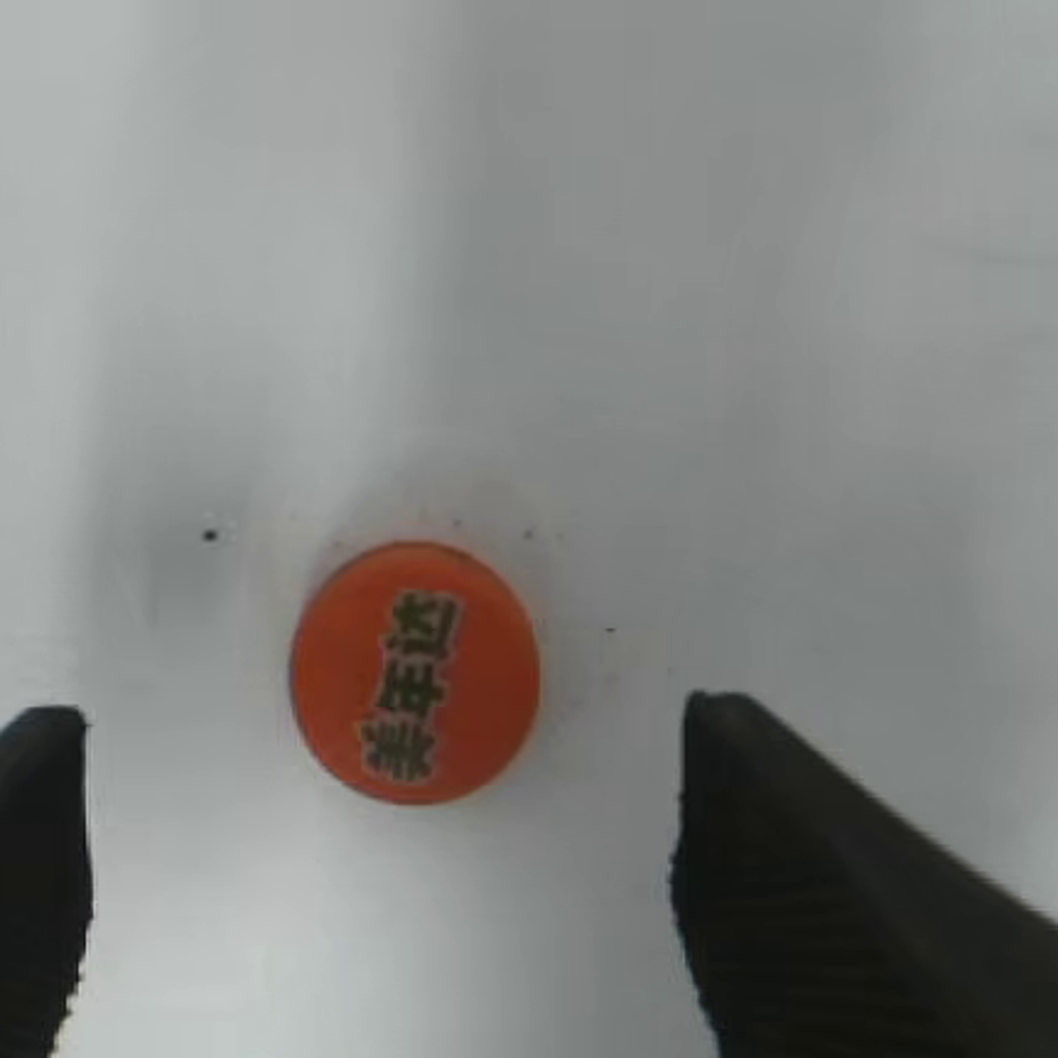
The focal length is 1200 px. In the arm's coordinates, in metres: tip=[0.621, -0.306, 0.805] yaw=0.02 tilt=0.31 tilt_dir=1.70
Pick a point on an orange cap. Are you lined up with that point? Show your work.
Orange cap: at (418, 656)
Spot straight below the gripper: (388, 774)
Error right in the image ~ 0.003 m
Error up in the image ~ 0.012 m
Image right, in the arm's axes = (cos(yaw), sin(yaw)) = (cos(0.02), sin(0.02)) = (1.000, 0.020)
Image up, in the arm's axes = (-sin(yaw), cos(yaw)) = (-0.020, 1.000)
Move = error right * image right + error up * image up = 0.003 * (1.000, 0.020) + 0.012 * (-0.020, 1.000) = (0.003, 0.012) m
Target = tip + move = (0.621, -0.306) + (0.003, 0.012) = (0.624, -0.294) m
Length of the move = sqrt(0.003**2 + 0.012**2) = 0.012 m
Lined up (within 0.02 m)? 0.012 < 0.02, so yes
